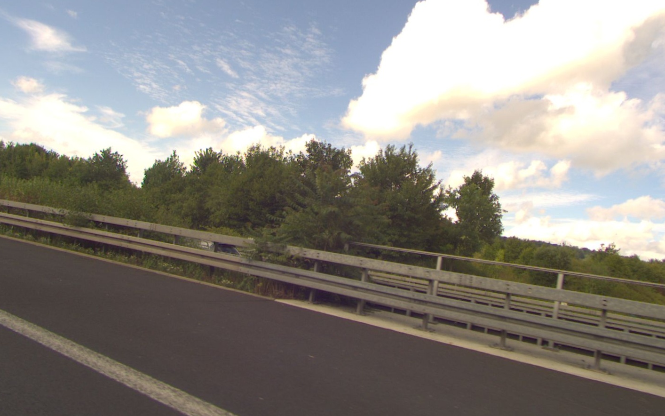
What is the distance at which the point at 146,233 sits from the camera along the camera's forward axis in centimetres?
1269

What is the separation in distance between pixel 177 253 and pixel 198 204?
1213 inches

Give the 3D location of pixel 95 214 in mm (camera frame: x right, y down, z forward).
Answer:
(-6833, 169, 13172)

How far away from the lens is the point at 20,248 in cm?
1210

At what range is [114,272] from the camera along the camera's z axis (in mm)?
10029

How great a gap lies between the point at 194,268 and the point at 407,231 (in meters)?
21.4

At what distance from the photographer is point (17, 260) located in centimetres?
996

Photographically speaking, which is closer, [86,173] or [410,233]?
[410,233]

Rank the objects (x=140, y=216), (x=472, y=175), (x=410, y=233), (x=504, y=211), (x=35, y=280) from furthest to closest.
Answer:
1. (x=472, y=175)
2. (x=504, y=211)
3. (x=410, y=233)
4. (x=140, y=216)
5. (x=35, y=280)

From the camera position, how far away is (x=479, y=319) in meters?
7.35

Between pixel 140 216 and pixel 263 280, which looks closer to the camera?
pixel 263 280

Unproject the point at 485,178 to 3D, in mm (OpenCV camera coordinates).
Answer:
(14992, -2793, 46241)

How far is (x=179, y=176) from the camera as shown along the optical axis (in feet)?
140

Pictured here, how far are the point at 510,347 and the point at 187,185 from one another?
3872 cm

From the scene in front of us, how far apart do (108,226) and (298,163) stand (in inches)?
1019

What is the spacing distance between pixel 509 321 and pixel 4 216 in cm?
1550

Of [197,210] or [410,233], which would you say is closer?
[410,233]

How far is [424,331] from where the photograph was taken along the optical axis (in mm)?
7975

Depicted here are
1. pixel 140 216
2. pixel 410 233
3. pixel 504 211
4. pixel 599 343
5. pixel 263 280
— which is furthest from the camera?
pixel 504 211

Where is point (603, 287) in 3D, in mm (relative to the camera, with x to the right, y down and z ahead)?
(39555, 11167, 68492)

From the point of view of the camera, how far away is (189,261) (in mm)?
10885

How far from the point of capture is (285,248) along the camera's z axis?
9.83 m

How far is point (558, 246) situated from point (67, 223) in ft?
255
